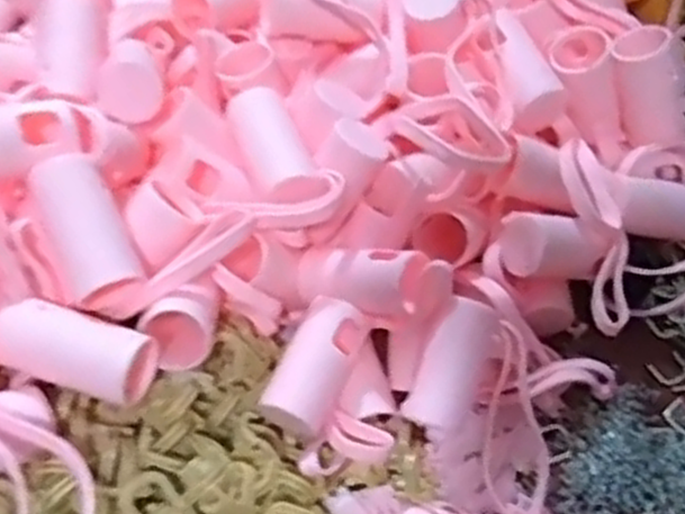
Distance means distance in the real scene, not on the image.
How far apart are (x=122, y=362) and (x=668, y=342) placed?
0.281 metres

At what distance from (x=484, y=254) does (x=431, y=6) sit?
0.135m

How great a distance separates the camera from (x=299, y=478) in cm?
39.3

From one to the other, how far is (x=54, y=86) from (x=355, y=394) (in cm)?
21.1

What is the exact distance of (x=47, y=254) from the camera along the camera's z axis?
0.403 metres

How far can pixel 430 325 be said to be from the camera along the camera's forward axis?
1.398ft

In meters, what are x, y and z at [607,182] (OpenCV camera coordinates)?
(0.138, -0.038, 0.463)

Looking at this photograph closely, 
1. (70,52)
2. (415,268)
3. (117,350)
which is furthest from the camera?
(70,52)

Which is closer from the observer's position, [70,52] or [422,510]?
[422,510]

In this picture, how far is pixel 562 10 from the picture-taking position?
501 mm

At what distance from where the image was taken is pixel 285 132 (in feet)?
1.499

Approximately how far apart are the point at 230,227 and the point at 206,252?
1.6 cm

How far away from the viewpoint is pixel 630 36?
495 millimetres

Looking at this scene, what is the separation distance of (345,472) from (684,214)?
23.1 cm

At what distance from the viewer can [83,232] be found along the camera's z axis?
392 millimetres

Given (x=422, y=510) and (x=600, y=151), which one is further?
(x=600, y=151)

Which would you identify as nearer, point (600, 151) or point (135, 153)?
point (135, 153)

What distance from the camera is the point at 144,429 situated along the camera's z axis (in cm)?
39.0

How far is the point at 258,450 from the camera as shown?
1.312 feet

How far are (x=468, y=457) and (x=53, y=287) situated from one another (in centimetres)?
20.8

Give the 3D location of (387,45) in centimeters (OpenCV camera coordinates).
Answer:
(2.4, -11.0, 48.1)

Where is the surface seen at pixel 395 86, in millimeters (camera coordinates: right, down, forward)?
(28, -87, 467)

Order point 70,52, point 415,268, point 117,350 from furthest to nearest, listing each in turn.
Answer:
1. point 70,52
2. point 415,268
3. point 117,350
